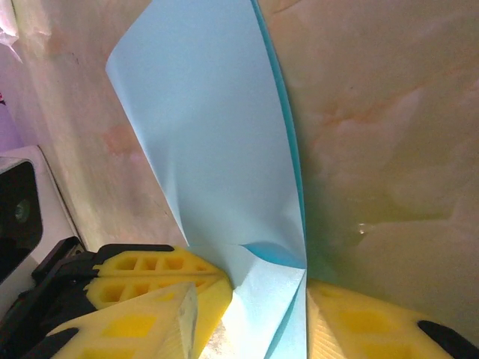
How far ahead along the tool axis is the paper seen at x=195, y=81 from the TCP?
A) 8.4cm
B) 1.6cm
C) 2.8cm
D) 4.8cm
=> D)
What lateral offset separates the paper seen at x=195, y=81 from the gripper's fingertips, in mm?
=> 19mm left
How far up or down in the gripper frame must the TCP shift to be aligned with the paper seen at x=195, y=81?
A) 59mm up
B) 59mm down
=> A)
